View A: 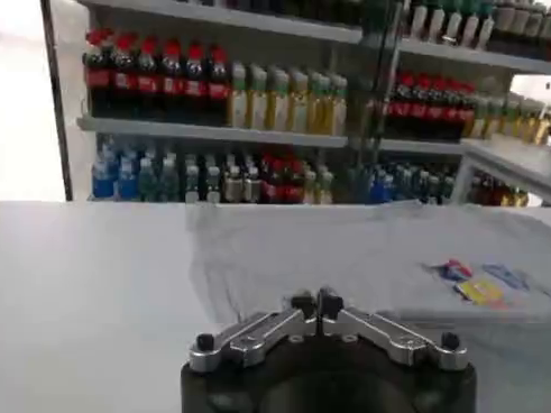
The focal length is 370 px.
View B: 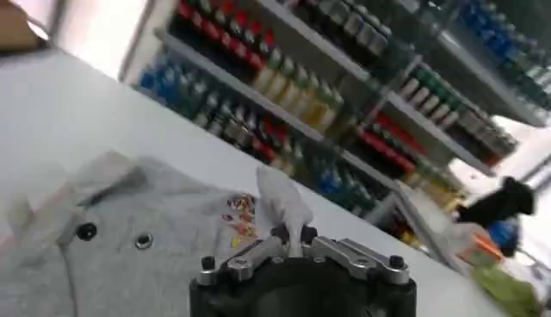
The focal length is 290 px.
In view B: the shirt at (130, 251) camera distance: 28.9 centimetres
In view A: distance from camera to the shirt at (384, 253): 47.4 centimetres
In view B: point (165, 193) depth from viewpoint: 38.2 centimetres
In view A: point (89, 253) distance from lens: 40.5 centimetres
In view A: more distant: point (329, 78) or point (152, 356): point (329, 78)
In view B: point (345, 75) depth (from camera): 163.9 centimetres
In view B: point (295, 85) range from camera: 133.4 centimetres
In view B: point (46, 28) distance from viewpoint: 170.3 centimetres
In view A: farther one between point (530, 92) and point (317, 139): point (530, 92)
